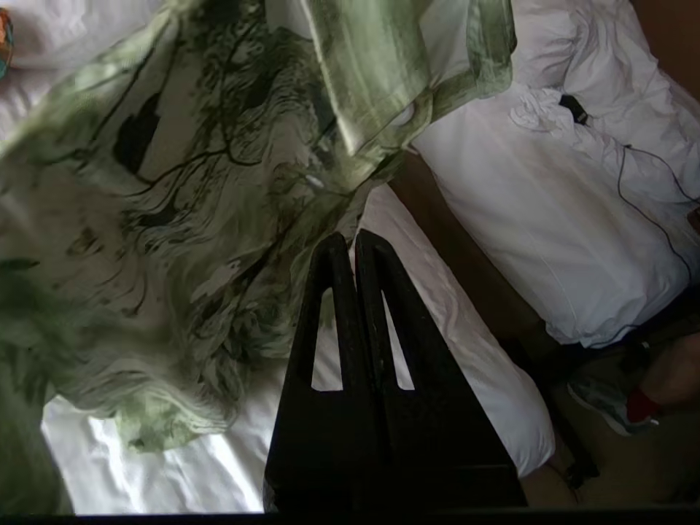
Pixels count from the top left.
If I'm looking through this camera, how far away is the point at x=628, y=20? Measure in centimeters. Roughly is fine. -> 146 centimeters
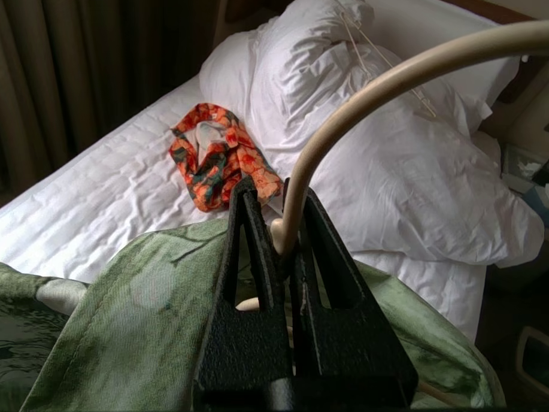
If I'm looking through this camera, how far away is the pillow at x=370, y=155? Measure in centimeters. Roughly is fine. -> 100 centimeters
